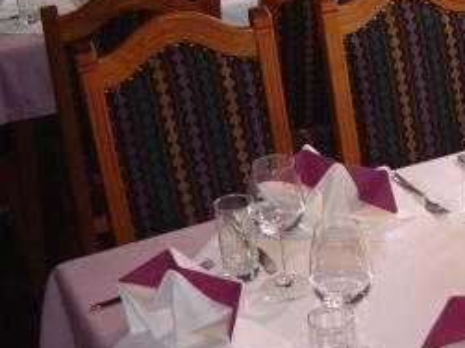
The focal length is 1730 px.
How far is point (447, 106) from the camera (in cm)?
320.7
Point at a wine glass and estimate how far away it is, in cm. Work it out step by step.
Pixel: (278, 217)
Edge pixels: (271, 154), (288, 298)
Apparent size = √((288 − 271)² + (298 − 154)²) = 145 px
True size ≈ 21.5 cm
Distance from the camera = focal length × true size / apparent size = 1730 × 21.5 / 145 = 256.5 cm
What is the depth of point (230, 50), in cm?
293.8
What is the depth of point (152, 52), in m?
2.862
